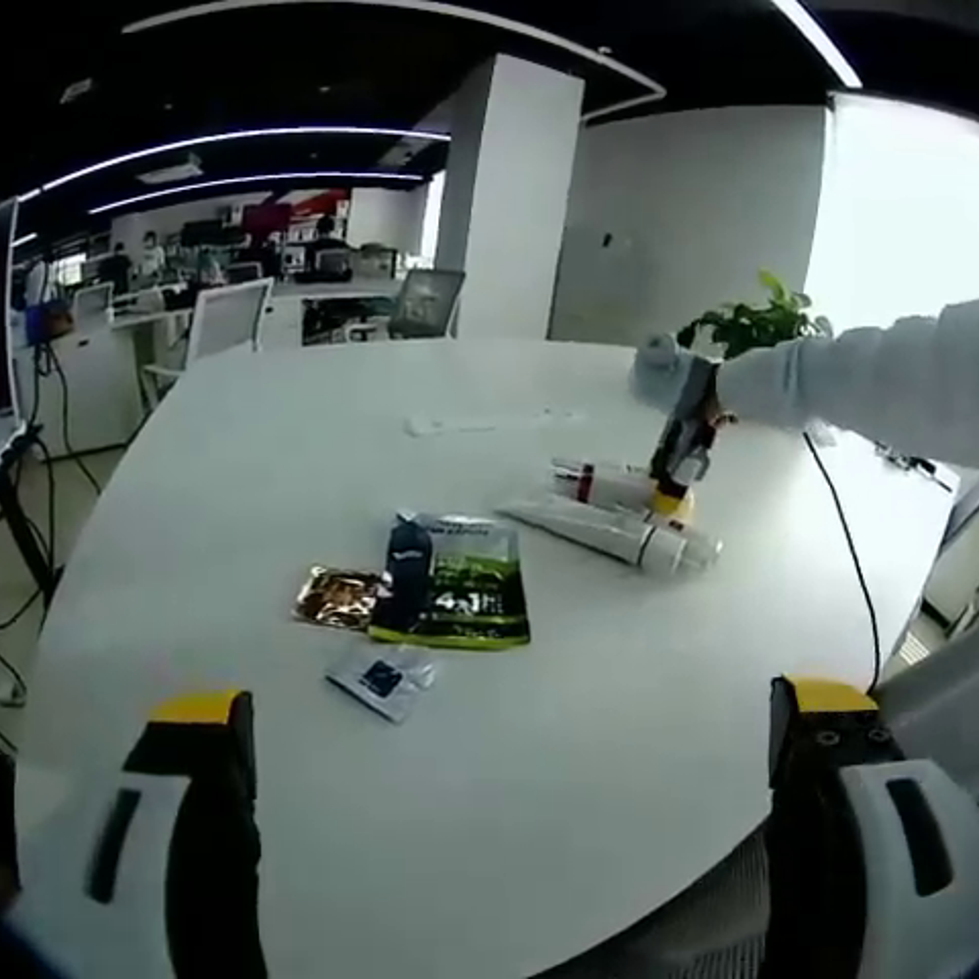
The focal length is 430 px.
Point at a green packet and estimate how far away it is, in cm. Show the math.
Location: (451, 592)
Opposite edges: (384, 576), (520, 586)
Apparent size = sqrt((520 - 384)^2 + (586 - 576)^2) = 136 px
Real size ≈ 11.2 cm
Depth = focal length * real size / apparent size = 430 * 11.2 / 136 = 35.4 cm
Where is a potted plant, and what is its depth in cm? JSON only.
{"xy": [741, 327], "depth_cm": 91.5}
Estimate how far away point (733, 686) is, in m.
0.273
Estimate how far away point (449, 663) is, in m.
0.276
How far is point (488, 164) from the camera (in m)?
2.242
